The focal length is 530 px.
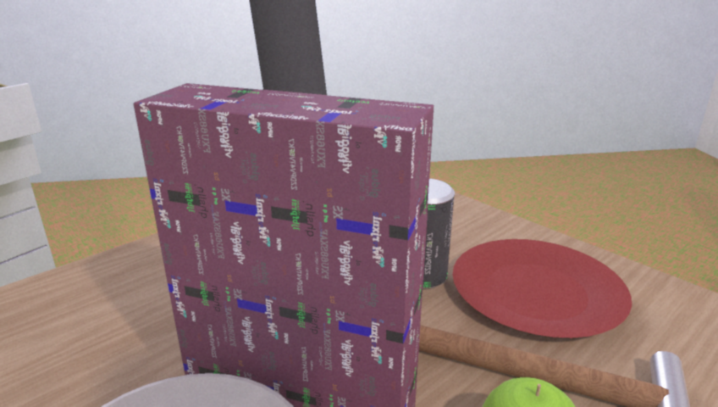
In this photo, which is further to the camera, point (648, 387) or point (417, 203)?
point (648, 387)

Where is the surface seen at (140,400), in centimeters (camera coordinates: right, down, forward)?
(-17.1, 15.4, 41.3)

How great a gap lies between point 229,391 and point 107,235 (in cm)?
230.0

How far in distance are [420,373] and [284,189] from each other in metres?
0.265

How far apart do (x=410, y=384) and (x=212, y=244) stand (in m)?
0.195

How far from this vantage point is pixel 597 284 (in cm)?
63.4

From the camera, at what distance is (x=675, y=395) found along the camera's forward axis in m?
0.456

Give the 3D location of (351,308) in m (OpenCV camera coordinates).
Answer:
(-0.005, 0.074, 0.375)

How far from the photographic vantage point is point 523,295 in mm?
624

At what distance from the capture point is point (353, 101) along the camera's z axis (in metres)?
0.363

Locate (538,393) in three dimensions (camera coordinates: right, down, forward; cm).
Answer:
(13.4, 14.1, 39.4)

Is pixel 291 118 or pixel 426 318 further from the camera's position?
pixel 426 318

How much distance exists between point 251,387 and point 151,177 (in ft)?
0.591

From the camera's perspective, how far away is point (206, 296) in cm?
41.8

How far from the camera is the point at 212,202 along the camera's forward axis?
1.232 ft

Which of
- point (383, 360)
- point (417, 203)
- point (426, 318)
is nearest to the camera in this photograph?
point (417, 203)

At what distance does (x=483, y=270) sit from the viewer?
66.5 cm

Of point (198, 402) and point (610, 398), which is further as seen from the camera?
point (610, 398)

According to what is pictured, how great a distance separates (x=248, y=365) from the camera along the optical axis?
1.431 ft

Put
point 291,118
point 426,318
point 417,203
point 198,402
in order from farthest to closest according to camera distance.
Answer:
point 426,318 → point 198,402 → point 417,203 → point 291,118

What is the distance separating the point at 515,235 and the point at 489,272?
12.1cm

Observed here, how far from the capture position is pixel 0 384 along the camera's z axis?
0.503 meters

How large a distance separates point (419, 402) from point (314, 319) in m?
0.160
